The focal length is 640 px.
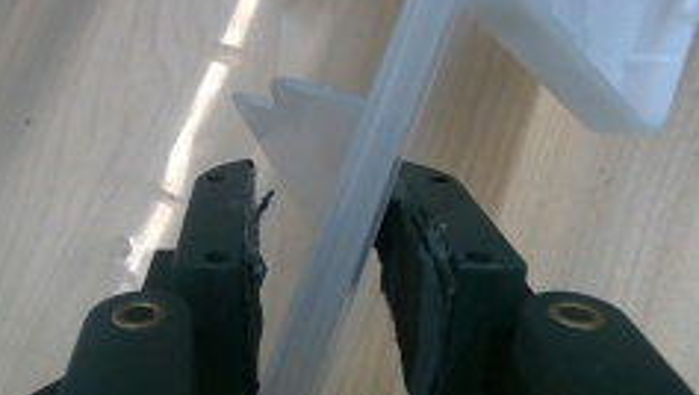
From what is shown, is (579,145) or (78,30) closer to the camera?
(579,145)

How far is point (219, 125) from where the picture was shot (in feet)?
0.594

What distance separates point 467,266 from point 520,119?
0.351 ft

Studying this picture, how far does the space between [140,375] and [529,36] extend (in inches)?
2.90

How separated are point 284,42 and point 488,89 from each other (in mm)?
59

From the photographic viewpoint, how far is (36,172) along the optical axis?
18.1cm

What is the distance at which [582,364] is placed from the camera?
0.222ft

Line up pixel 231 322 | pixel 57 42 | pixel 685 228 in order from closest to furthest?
pixel 231 322 < pixel 685 228 < pixel 57 42

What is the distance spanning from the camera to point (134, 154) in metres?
0.181

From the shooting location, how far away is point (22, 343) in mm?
167

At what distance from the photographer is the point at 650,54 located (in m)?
0.122

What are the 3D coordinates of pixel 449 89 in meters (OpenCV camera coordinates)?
(0.027, -0.029, 0.181)

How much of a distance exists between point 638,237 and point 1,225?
0.173 m

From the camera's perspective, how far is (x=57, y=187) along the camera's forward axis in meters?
0.180

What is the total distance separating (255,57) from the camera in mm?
187

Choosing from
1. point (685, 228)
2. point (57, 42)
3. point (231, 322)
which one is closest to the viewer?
point (231, 322)

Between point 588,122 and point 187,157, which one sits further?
point 187,157

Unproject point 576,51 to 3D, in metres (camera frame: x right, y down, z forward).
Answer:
(0.034, -0.022, 0.104)

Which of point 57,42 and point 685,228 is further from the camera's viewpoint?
point 57,42

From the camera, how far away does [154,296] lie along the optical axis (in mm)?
75

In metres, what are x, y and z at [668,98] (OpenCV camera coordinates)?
(0.056, -0.017, 0.121)

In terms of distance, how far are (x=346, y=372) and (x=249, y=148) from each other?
2.62 inches

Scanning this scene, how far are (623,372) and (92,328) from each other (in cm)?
5.6
